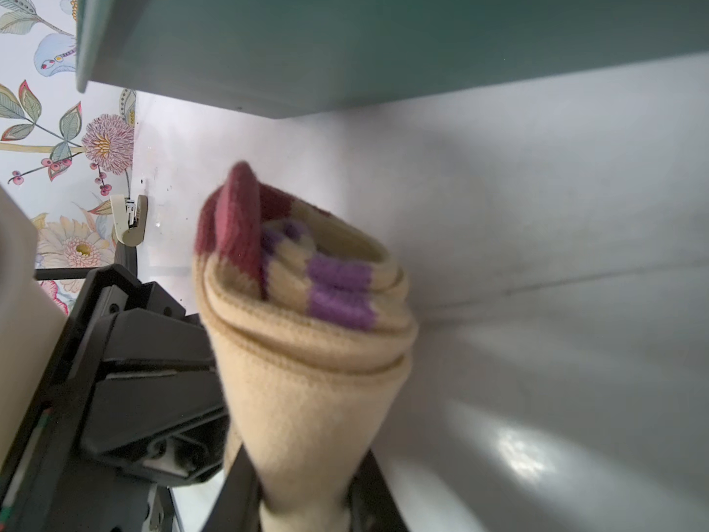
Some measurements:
How far does the camera sit from the surface at (521, 97)?
a. 15.6 centimetres
b. 31.5 centimetres
c. 7.8 centimetres
Answer:
c.
Find the depth of the surface at (378, 387).
a. 6.7 centimetres
b. 3.3 centimetres
c. 4.7 centimetres
d. 9.4 centimetres
Answer:
a.
When you look at this photo, can you tell me which of the two, the surface at (210, 272) or the surface at (68, 414), is positioned farther away from the camera that took it?
a. the surface at (68, 414)
b. the surface at (210, 272)
Answer:
a.
So how far is the surface at (68, 414) from the surface at (378, 387)?
a. 9.9 centimetres
b. 5.0 centimetres
Answer:
a.
Find the distance between the surface at (498, 292) and the camera.
a. 4.0 centimetres
b. 8.6 centimetres
Answer:
b.
How do the surface at (533, 127) and the surface at (55, 376) compare, which is closer to the camera?
a. the surface at (55, 376)
b. the surface at (533, 127)
Answer:
b.
Estimate the real-world distance between the surface at (521, 97) and the surface at (533, 127). Use cm.
Answer:
0.7 centimetres
